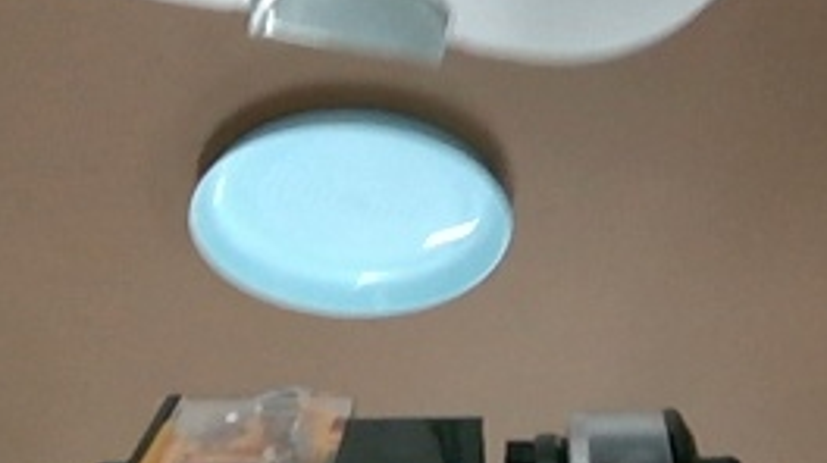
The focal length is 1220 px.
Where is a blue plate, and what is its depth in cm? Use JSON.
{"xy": [339, 214], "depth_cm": 73.8}
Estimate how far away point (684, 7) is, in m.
0.416
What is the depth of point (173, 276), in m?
0.787
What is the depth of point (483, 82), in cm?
66.0
